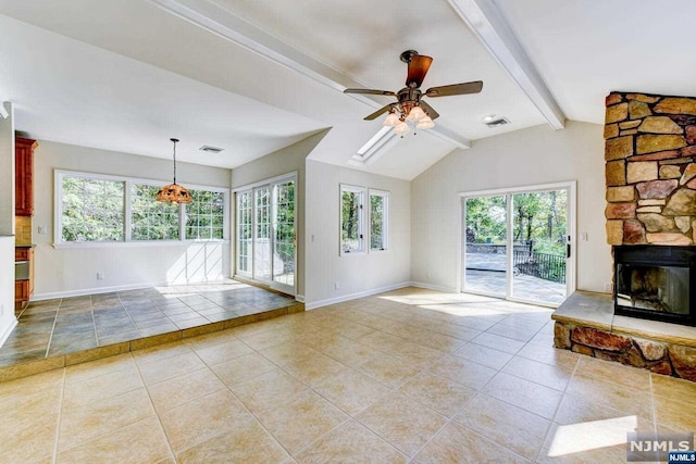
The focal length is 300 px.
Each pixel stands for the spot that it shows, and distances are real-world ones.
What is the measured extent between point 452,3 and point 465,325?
11.9ft

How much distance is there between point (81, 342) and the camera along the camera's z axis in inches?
124

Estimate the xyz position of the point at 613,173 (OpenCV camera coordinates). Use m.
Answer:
(3.16, -0.70, 3.55)

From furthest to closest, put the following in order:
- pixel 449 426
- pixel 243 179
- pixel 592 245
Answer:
pixel 243 179, pixel 592 245, pixel 449 426

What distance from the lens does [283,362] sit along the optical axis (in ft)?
9.84

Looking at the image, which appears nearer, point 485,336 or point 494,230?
point 485,336

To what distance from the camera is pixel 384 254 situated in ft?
20.7

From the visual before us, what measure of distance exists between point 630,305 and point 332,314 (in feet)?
12.0

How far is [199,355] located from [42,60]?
10.3 feet

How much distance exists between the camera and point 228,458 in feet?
5.77

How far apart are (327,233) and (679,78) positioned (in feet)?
14.7

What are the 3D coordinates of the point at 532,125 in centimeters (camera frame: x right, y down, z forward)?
(310, -179, 501)

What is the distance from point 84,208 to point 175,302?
259 cm

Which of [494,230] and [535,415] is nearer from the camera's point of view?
[535,415]

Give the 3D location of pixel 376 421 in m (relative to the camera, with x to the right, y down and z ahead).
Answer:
(0.20, 1.33, 2.09)

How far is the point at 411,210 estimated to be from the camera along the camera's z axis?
6922 millimetres

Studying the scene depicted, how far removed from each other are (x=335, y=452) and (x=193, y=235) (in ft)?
19.9

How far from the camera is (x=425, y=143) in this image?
5625 millimetres

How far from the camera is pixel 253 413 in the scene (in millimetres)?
2178

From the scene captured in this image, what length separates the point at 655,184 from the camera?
3268mm

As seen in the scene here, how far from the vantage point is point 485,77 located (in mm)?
3342

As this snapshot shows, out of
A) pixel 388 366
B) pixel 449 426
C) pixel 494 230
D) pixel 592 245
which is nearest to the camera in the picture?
pixel 449 426
